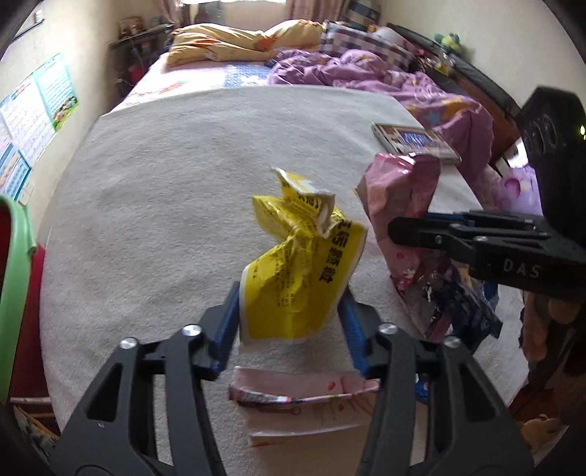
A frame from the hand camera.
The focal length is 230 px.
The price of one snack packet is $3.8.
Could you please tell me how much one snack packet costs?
One snack packet costs $3.8.

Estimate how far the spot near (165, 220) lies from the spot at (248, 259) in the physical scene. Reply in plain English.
Estimated: 7.4 cm.

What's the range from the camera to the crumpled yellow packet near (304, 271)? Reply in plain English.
Roughly 8.7 cm.

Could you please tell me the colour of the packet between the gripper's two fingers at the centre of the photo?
Yellow

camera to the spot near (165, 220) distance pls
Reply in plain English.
15.7 cm, roughly.

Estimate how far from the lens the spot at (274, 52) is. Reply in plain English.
Approximately 110.8 cm.

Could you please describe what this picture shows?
A black two-fingered gripper is positioned around a crumpled yellow packet on a grey surface, with pinkish packets nearby, another black gripper on the right, and a bed with colourful bedding in the background.

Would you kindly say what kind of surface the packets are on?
They are on a grey, fabric-like surface that looks like a covered table.

